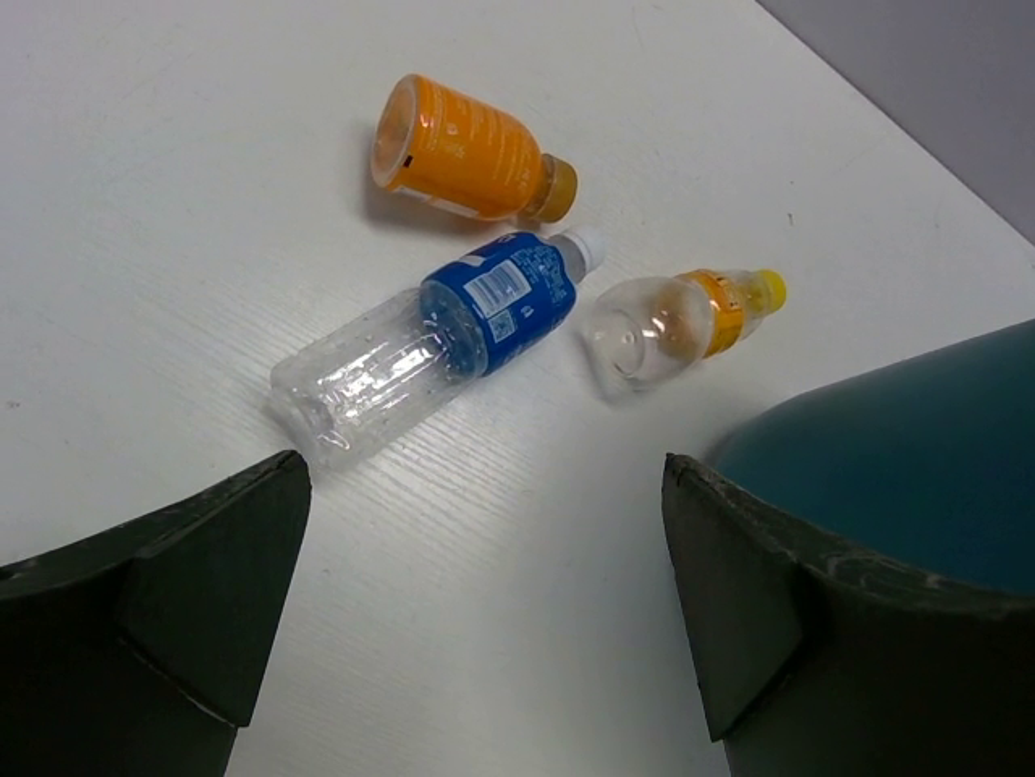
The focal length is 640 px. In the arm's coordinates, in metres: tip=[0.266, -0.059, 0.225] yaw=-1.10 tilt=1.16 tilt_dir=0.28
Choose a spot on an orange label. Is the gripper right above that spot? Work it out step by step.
Orange label: at (725, 311)
Spot straight below the gripper: (341, 512)
Gap right in the picture ≈ 0.213 m
Gap up in the picture ≈ 0.124 m
Picture right, in the arm's axes = (cos(yaw), sin(yaw)) = (cos(-1.10), sin(-1.10)) = (0.454, -0.891)
Picture up, in the arm's axes = (-sin(yaw), cos(yaw)) = (0.891, 0.454)
Move = gap right * picture right + gap up * picture up = 0.213 * (0.454, -0.891) + 0.124 * (0.891, 0.454) = (0.207, -0.133) m
Goal = tip + move = (0.266, -0.059) + (0.207, -0.133) = (0.473, -0.192) m
Length of the move = sqrt(0.207^2 + (-0.133)^2) = 0.246 m
Lined up (within 0.02 m)? 0.246 >= 0.02, so no
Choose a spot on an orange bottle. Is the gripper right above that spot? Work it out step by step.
Orange bottle: at (461, 149)
Spot straight below the gripper: (341, 512)
Gap right in the picture ≈ 0.040 m
Gap up in the picture ≈ 0.187 m
Picture right, in the arm's axes = (cos(yaw), sin(yaw)) = (cos(-1.10), sin(-1.10)) = (0.454, -0.891)
Picture up, in the arm's axes = (-sin(yaw), cos(yaw)) = (0.891, 0.454)
Move = gap right * picture right + gap up * picture up = 0.040 * (0.454, -0.891) + 0.187 * (0.891, 0.454) = (0.185, 0.049) m
Goal = tip + move = (0.266, -0.059) + (0.185, 0.049) = (0.451, -0.010) m
Length of the move = sqrt(0.185^2 + 0.049^2) = 0.191 m
Lined up (within 0.02 m)? 0.191 >= 0.02, so no
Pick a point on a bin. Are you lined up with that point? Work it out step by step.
Bin: at (906, 470)
Spot straight below the gripper: (341, 512)
Gap right in the picture ≈ 0.201 m
Gap up in the picture ≈ 0.013 m
Picture right, in the arm's axes = (cos(yaw), sin(yaw)) = (cos(-1.10), sin(-1.10)) = (0.454, -0.891)
Picture up, in the arm's axes = (-sin(yaw), cos(yaw)) = (0.891, 0.454)
Move = gap right * picture right + gap up * picture up = 0.201 * (0.454, -0.891) + 0.013 * (0.891, 0.454) = (0.103, -0.173) m
Goal = tip + move = (0.266, -0.059) + (0.103, -0.173) = (0.369, -0.232) m
Length of the move = sqrt(0.103^2 + (-0.173)^2) = 0.201 m
Lined up (within 0.02 m)? 0.201 >= 0.02, so no
